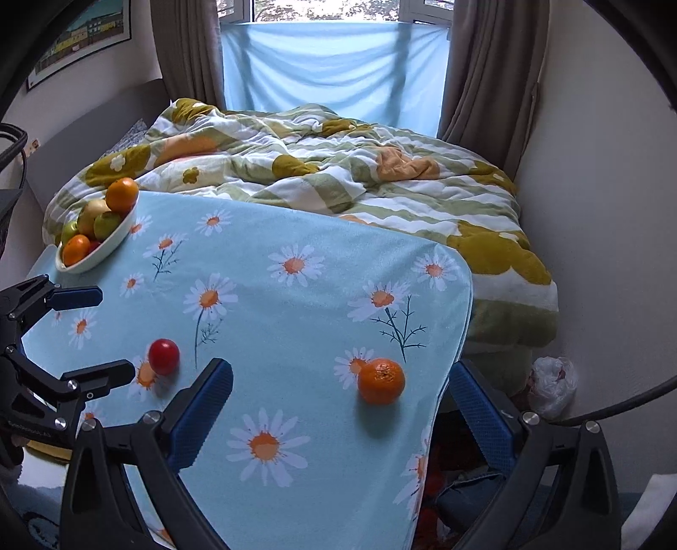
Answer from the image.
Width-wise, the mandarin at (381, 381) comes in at 3.5 cm.
